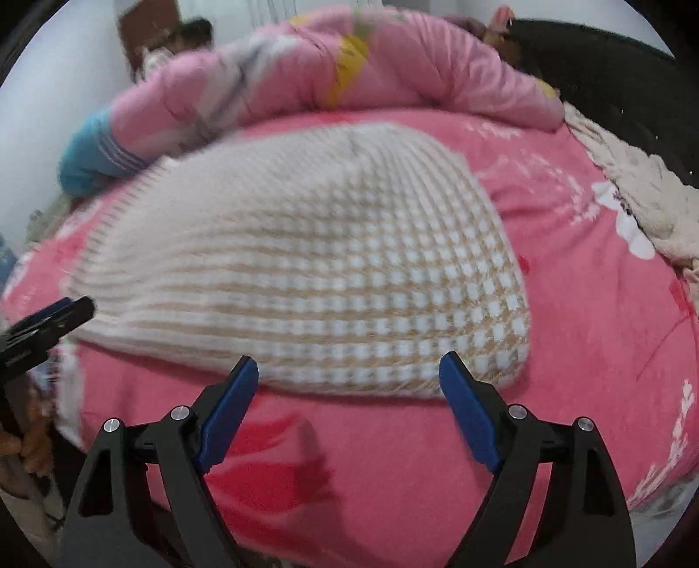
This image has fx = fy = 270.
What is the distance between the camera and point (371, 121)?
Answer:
45.6 cm, roughly.
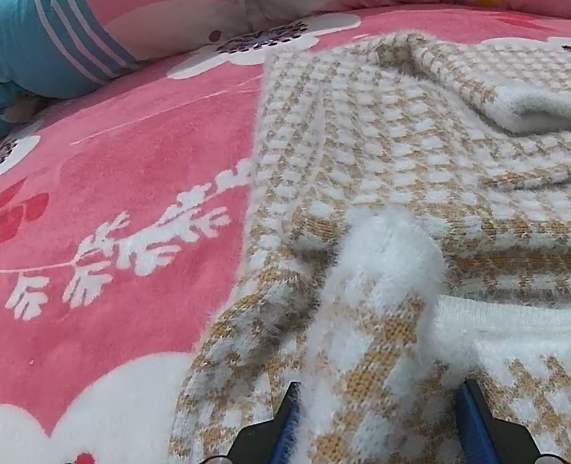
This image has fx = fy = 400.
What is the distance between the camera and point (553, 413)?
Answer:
8.5 cm, roughly.
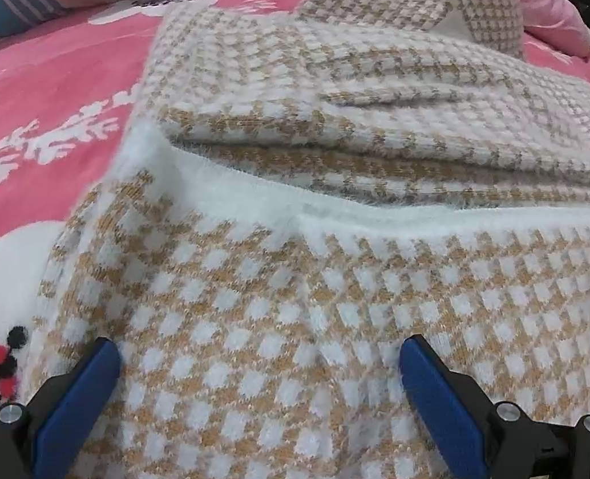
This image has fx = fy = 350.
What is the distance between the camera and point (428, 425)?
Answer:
8.6 cm, roughly.
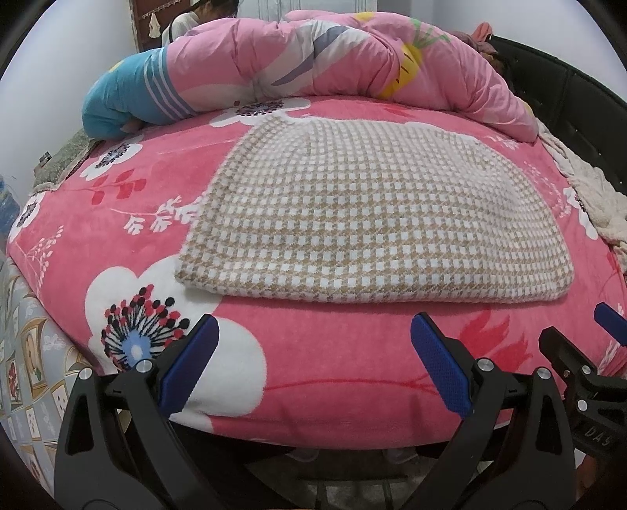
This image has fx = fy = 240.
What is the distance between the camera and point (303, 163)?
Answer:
25.8 cm, roughly.
